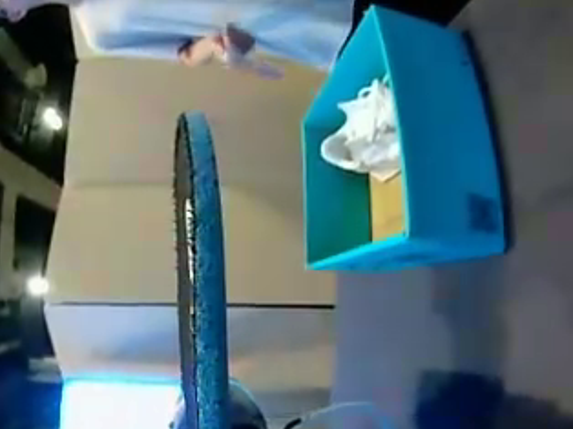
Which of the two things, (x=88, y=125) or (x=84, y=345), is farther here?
(x=88, y=125)

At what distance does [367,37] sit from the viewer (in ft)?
1.589

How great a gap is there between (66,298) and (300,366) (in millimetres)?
1274

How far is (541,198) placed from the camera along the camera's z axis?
34.4cm

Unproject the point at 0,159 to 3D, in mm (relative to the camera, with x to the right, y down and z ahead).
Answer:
(-3178, -846, 3525)

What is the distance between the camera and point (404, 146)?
1.243ft

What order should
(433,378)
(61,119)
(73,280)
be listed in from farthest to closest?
(61,119), (73,280), (433,378)

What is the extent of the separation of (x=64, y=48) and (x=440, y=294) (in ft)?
17.046

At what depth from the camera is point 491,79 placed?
0.416 meters

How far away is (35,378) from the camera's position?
142.41 inches

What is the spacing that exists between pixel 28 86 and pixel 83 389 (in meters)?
4.132

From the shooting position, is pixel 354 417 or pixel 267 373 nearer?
pixel 354 417

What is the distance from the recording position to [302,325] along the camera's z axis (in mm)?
1879

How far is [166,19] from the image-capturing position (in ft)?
2.895

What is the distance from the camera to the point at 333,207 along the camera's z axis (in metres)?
0.744

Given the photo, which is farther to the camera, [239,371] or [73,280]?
[239,371]

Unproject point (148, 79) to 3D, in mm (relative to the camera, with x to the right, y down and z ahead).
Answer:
(-760, -835, 2078)

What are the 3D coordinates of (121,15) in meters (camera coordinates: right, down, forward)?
(-0.393, -0.554, 0.855)

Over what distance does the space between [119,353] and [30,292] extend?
10.307 feet

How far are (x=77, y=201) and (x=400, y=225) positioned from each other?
1809 mm

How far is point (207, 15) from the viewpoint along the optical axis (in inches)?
34.51

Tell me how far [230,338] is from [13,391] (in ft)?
11.183

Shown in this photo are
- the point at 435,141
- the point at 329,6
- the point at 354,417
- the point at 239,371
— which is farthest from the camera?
the point at 239,371
